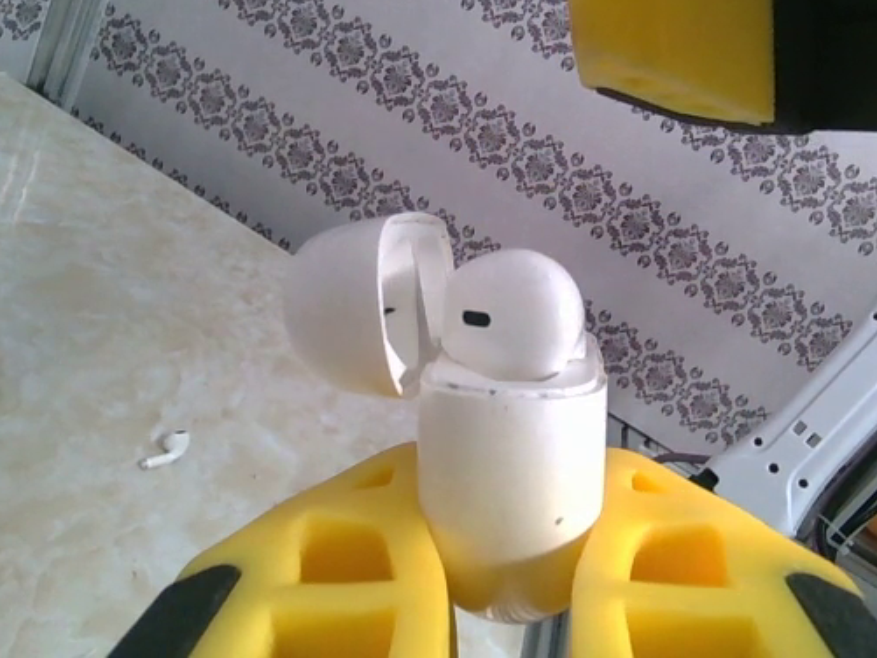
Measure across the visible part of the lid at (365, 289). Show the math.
Actual size ≈ 2.0 cm
Edges: (347, 388), (379, 220)
Apparent size = √((379 − 347)² + (388 − 220)²) = 171 px
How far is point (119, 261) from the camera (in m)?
0.57
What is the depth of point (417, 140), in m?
0.75
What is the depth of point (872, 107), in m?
0.15
